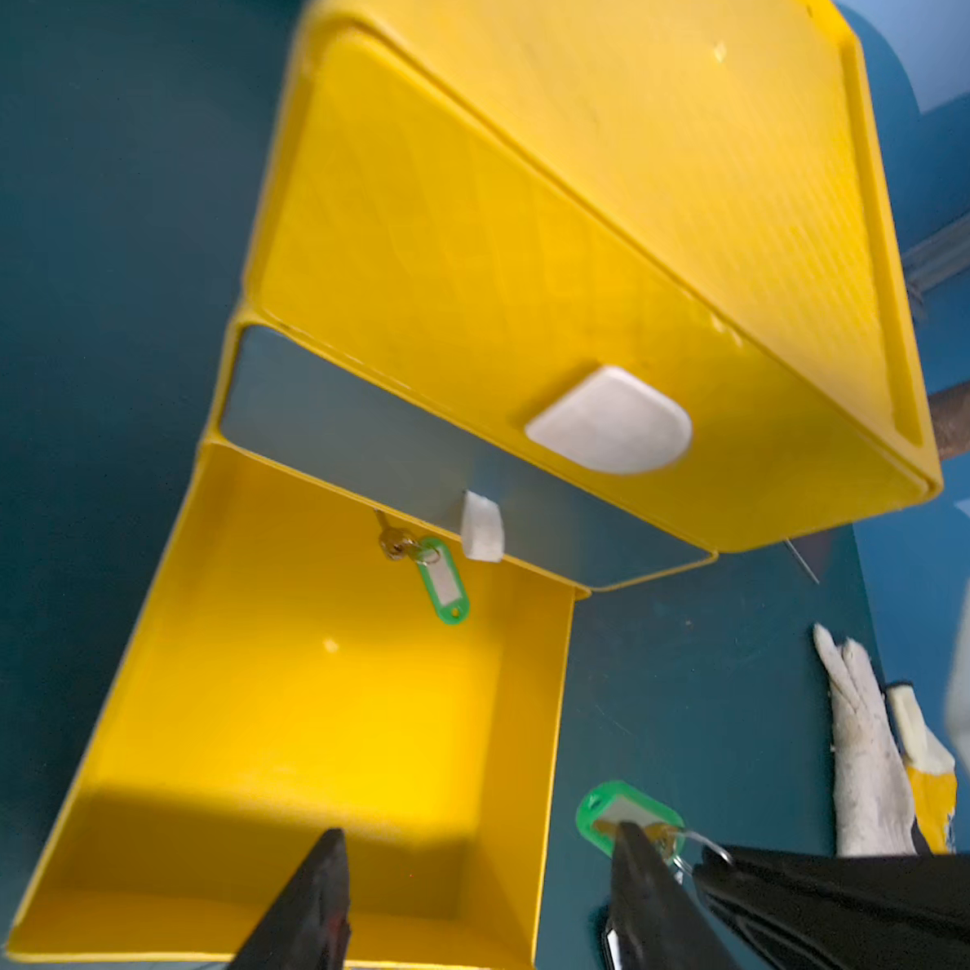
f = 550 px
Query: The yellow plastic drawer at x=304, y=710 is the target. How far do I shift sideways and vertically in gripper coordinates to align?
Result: It's 3.3 in to the left and 4.2 in down.
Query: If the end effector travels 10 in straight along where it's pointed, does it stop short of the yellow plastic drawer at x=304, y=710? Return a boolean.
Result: false
